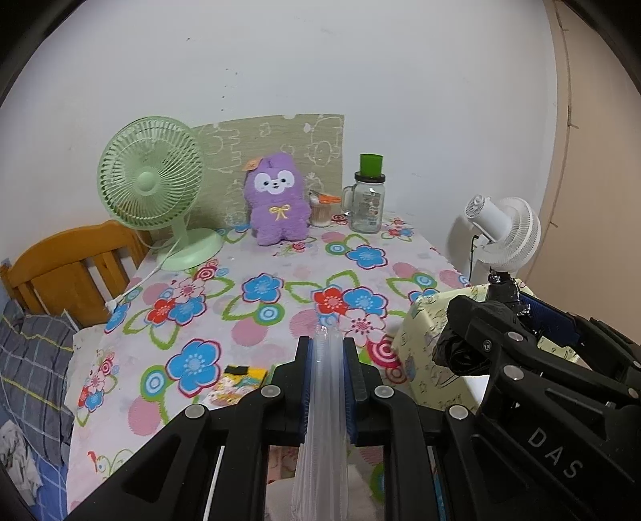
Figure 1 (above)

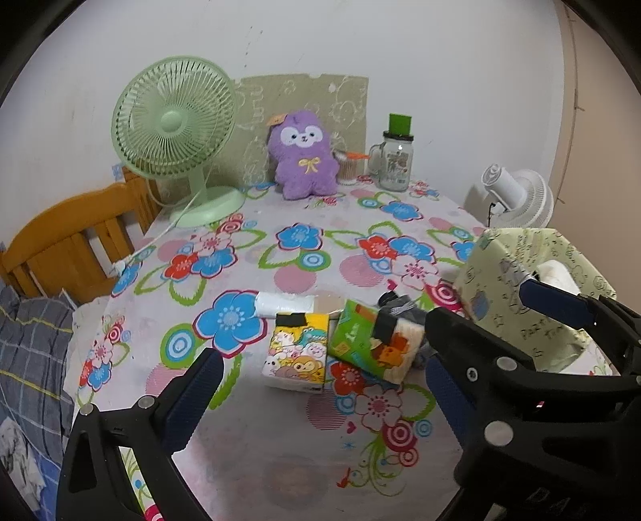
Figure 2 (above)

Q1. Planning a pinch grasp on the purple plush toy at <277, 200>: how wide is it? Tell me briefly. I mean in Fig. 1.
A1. Something like 13.5 cm.

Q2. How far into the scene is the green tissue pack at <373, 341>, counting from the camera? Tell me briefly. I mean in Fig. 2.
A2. Maybe 19.5 cm.

